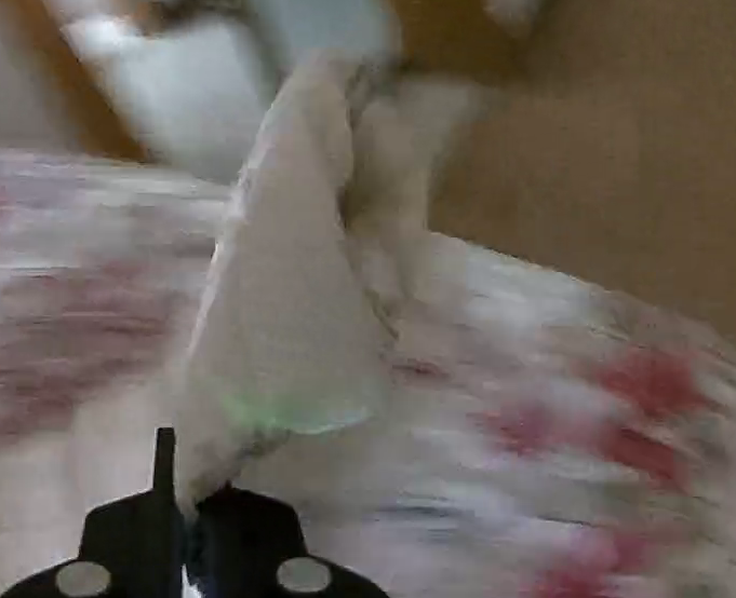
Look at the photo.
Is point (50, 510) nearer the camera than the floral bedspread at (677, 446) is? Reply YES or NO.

NO

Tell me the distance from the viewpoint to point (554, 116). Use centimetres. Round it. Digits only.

104

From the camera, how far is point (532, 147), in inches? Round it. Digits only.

40

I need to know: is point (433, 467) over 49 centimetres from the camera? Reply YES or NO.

NO

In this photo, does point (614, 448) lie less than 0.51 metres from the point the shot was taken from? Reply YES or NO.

YES

